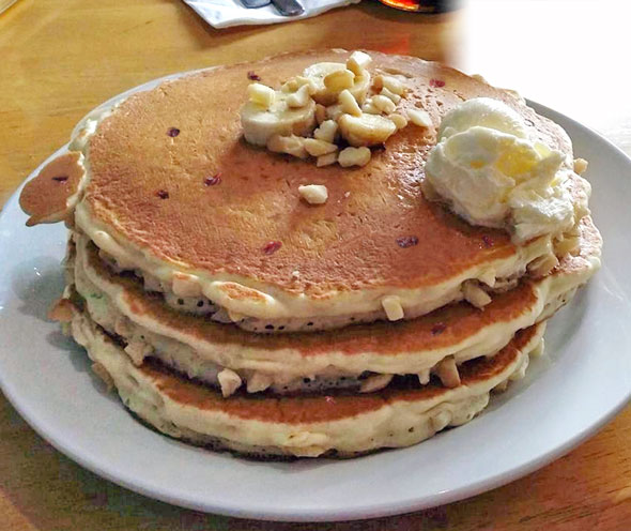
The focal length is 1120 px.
In real life, the banana slice near (277, 119) is about 3 cm long.
In real life, the whipped butter dollop is about 6 cm long.
In real life, the pancake near (268, 205) is about 17 cm long.
Measured across, the stack of pancakes comes to 18 cm.
Relative to the camera, the pancake near (268, 205) sits at a depth of 39 cm.
